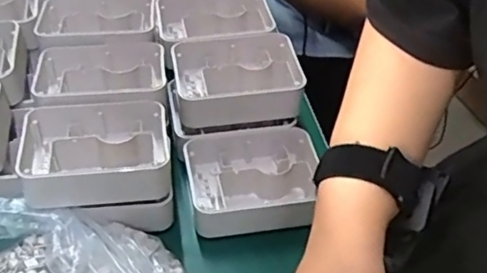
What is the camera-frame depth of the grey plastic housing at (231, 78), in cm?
59.3
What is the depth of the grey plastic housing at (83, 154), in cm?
51.8
